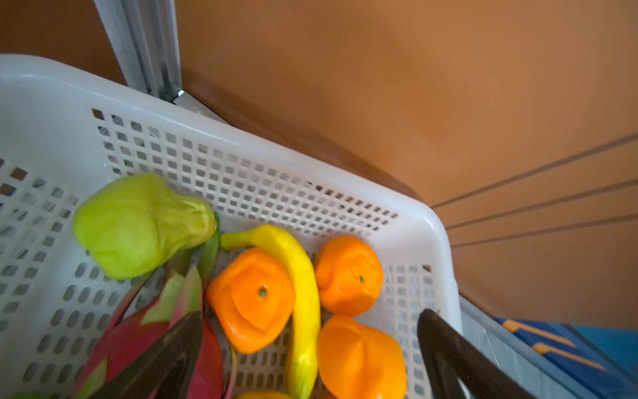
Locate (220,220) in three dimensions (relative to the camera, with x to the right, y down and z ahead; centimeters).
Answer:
(-9.4, 2.4, 23.0)

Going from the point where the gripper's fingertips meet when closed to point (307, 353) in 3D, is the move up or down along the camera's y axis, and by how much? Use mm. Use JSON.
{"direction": "down", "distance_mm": 81}

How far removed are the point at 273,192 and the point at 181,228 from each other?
7.8 centimetres

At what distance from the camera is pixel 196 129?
6.11 inches

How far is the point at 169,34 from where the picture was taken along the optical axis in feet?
0.71

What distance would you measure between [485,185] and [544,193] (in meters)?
0.04

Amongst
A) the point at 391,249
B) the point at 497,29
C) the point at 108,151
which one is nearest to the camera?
the point at 497,29

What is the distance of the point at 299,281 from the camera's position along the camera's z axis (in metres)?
0.21

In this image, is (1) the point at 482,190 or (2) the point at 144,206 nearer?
(2) the point at 144,206

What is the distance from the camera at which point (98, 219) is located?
0.15 metres

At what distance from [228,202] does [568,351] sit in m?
0.58

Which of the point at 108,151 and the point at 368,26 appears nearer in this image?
the point at 368,26

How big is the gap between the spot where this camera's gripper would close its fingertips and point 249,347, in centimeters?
10.5

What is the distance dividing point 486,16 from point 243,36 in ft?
0.57

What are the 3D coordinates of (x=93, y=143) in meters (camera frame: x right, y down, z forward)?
(-0.165, -0.037, 0.169)

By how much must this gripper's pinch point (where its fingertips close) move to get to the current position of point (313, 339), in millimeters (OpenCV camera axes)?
(3, 72, 110)

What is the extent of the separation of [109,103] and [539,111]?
0.28 m

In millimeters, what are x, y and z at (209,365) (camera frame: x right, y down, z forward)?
(-63, 99, 139)

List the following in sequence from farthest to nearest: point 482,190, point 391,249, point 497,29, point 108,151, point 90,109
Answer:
point 391,249 > point 482,190 > point 108,151 > point 90,109 > point 497,29

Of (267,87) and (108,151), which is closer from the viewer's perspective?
(108,151)

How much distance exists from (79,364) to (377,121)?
0.29m

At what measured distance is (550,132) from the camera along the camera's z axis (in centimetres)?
15.0

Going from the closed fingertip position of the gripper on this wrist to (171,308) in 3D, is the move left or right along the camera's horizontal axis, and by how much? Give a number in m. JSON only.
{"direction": "left", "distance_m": 0.089}

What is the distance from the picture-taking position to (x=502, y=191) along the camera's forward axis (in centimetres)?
20.0

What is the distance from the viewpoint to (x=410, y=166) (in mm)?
223

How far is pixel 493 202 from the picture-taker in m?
0.21

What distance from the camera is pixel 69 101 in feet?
0.47
